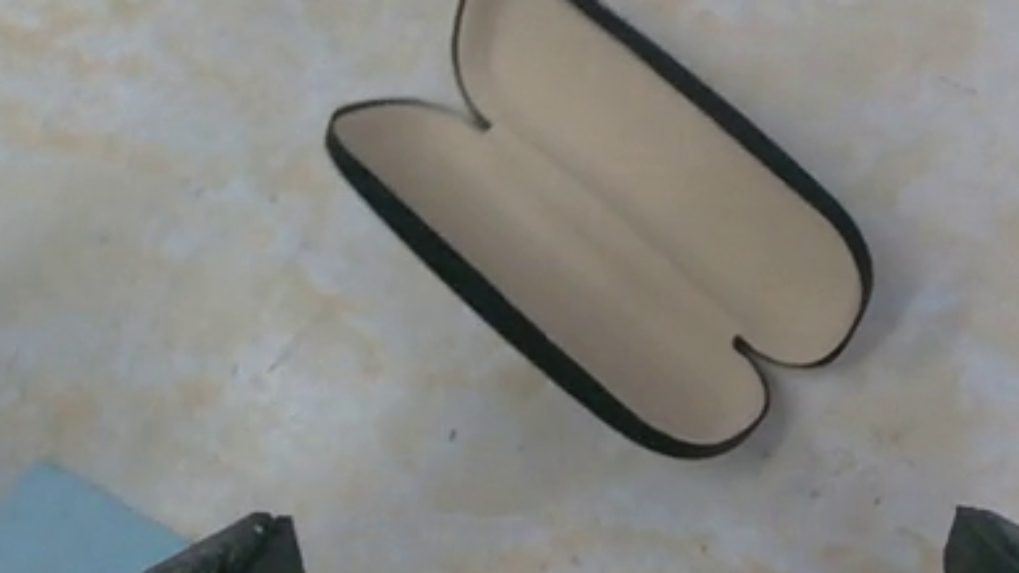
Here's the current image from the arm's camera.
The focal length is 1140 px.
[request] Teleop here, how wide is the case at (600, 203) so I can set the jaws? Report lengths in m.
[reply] 0.089 m
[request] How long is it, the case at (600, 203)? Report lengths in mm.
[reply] 144 mm
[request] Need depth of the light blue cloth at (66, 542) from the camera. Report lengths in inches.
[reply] 14.7 in
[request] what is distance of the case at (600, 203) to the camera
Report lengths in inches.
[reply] 14.3 in
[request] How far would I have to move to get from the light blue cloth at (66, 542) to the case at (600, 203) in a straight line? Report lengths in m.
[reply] 0.208 m
